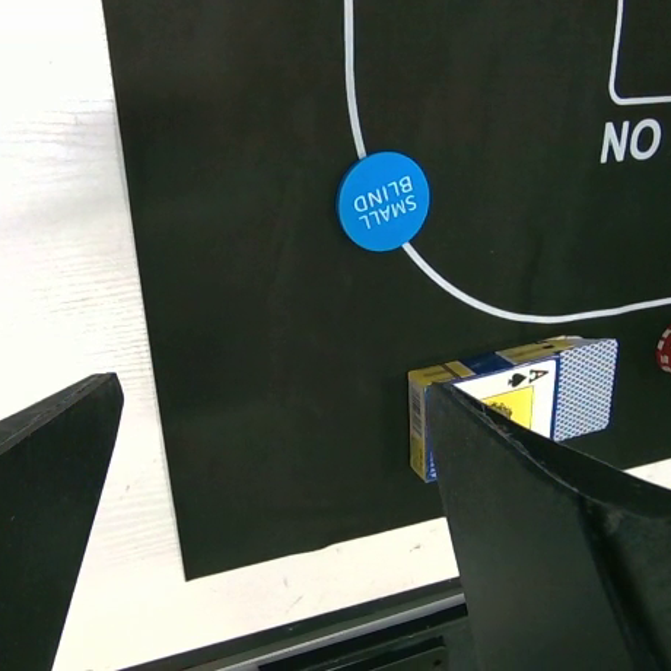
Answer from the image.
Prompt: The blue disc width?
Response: Probably around 2.0 inches.

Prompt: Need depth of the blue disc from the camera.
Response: The camera is 11.4 inches from the blue disc.

